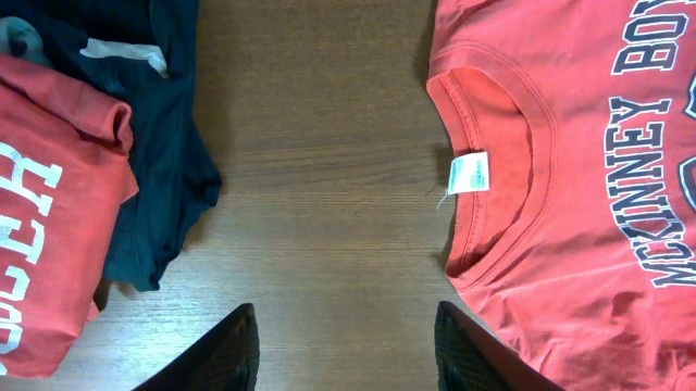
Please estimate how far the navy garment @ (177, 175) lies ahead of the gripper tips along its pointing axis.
Roughly 185 millimetres.

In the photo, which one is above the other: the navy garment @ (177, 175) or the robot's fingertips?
The navy garment @ (177, 175) appears above the robot's fingertips in the photo.

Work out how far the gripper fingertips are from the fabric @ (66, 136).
231 millimetres away.

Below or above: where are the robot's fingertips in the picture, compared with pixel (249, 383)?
In the picture, the robot's fingertips are above pixel (249, 383).

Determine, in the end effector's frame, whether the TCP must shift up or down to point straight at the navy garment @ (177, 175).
Move the gripper down.

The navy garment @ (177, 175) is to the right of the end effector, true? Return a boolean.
False

